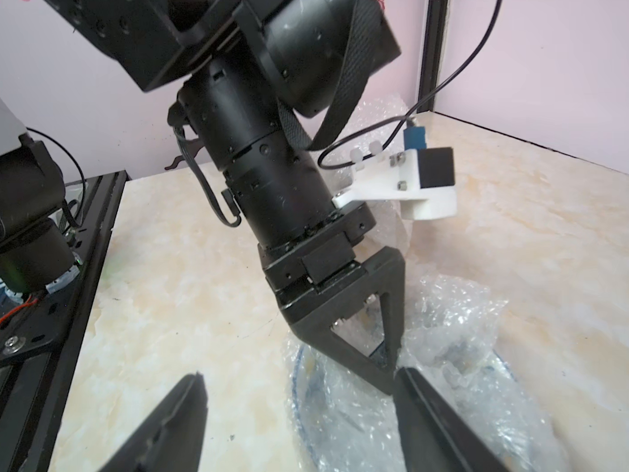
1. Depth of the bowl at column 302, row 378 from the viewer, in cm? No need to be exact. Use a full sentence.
The bowl at column 302, row 378 appears at a camera distance of 18 centimetres.
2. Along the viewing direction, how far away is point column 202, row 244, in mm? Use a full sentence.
In camera coordinates, point column 202, row 244 has a depth of 392 millimetres.
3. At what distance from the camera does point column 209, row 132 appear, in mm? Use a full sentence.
Point column 209, row 132 appears at a camera distance of 166 millimetres.
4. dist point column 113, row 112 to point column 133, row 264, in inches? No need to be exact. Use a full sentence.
Going straight from point column 113, row 112 to point column 133, row 264 covers 14 inches.
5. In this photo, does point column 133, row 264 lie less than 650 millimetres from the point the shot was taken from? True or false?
true
